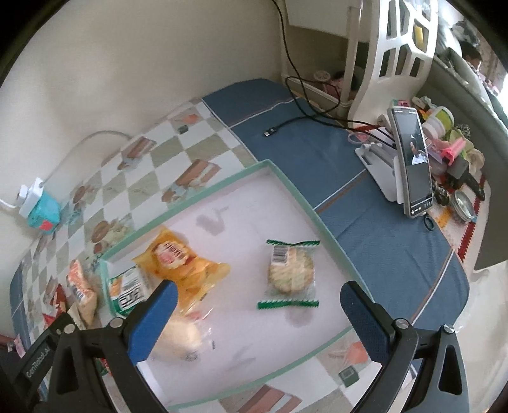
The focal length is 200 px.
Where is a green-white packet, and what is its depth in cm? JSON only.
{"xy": [291, 281], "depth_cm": 19.2}
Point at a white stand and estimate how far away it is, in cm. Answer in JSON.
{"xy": [387, 175], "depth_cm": 25.8}
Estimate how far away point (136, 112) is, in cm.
32.9
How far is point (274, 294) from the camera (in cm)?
19.5
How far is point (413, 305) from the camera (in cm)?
18.1
